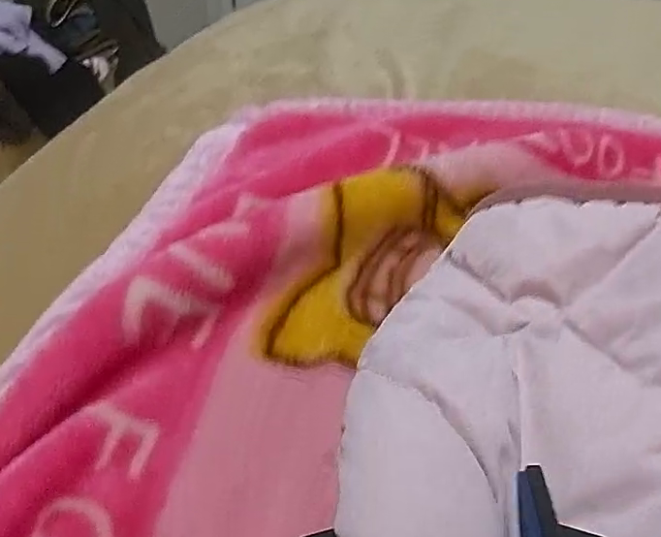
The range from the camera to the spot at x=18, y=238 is 452 millimeters.
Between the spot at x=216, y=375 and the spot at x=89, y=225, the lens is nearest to the spot at x=216, y=375.
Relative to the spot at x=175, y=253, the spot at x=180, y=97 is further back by 372 millimeters.
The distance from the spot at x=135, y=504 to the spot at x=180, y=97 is 557 millimeters.
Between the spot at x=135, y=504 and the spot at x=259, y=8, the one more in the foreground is the spot at x=135, y=504.
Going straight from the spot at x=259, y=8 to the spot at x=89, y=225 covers 863 millimeters.
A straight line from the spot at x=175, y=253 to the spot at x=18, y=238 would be 230 millimeters long.
